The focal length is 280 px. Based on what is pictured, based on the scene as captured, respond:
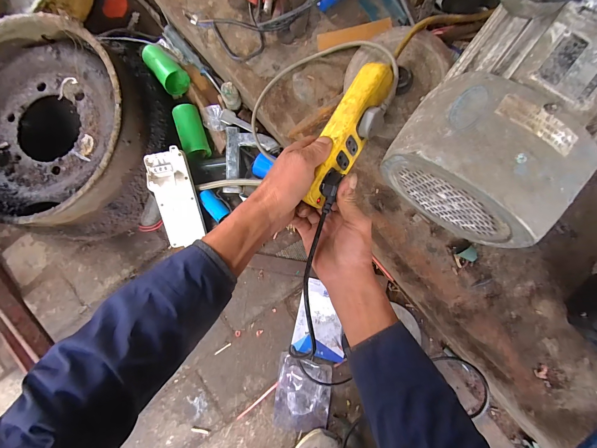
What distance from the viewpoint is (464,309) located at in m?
0.419

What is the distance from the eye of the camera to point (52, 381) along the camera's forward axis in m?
0.193

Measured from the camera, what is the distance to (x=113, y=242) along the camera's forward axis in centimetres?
64.9

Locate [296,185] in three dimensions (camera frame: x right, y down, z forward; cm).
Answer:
(-0.2, -3.9, 28.3)

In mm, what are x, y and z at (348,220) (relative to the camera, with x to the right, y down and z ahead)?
(58, -4, 322)

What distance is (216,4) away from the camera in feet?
1.568

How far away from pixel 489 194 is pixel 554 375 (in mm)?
332

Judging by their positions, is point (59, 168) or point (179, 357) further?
point (59, 168)

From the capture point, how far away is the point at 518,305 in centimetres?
39.0

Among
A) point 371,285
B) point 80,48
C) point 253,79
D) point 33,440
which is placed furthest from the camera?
point 80,48

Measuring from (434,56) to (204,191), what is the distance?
467 mm

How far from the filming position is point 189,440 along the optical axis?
0.598 meters

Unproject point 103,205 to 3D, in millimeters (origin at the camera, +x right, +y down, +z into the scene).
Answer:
(-383, -37, 547)

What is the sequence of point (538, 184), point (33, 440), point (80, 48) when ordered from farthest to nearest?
point (80, 48) > point (538, 184) > point (33, 440)

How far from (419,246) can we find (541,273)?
6.34 inches

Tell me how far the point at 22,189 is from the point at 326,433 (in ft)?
2.514

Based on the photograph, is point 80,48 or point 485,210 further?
point 80,48

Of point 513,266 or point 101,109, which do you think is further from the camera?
point 101,109

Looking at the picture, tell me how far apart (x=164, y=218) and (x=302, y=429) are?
51.1cm

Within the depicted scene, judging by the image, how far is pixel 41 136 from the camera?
71.0 cm

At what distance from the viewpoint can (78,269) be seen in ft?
2.146

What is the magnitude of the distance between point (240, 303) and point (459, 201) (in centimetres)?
46.8

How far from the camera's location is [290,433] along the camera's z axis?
0.567m
